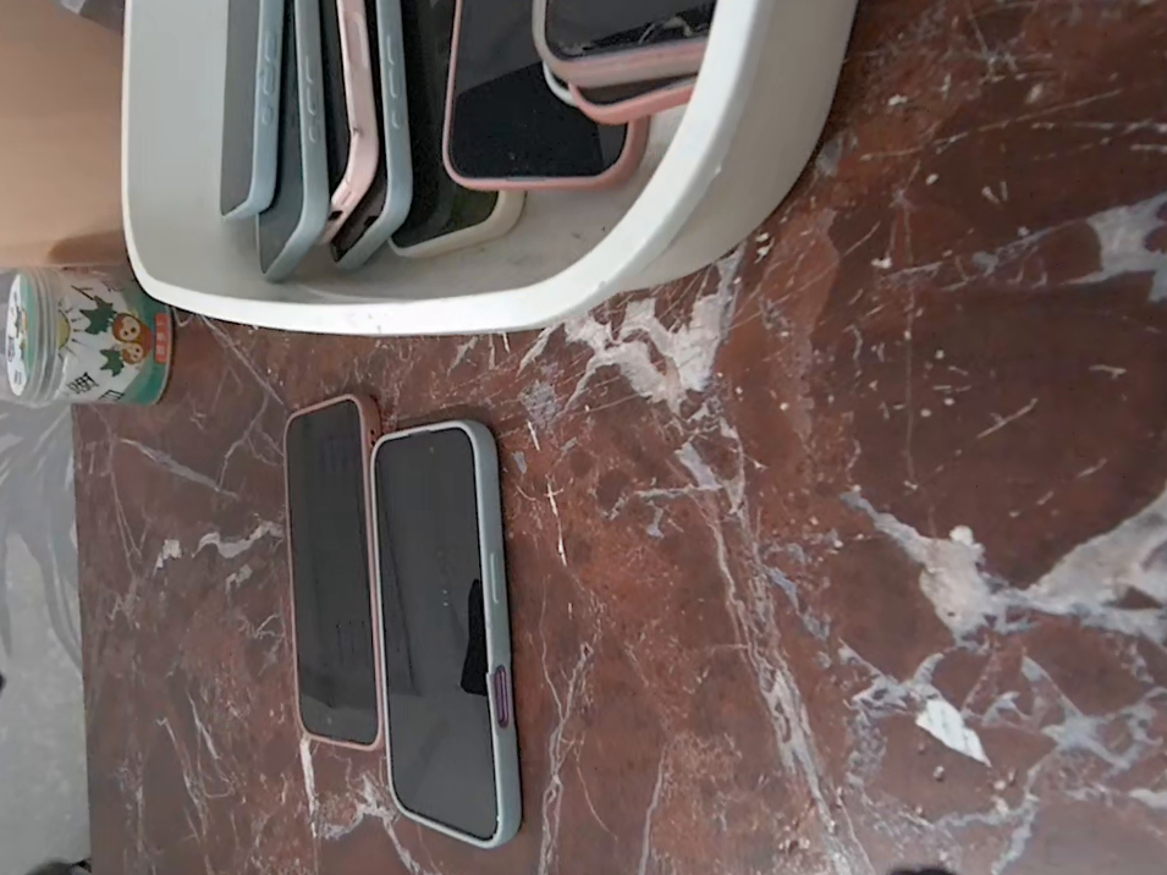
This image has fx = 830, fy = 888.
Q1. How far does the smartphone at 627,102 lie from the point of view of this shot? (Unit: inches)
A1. 9.0 inches

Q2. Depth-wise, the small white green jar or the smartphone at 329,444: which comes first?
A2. the smartphone

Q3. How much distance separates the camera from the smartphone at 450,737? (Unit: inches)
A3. 12.7 inches

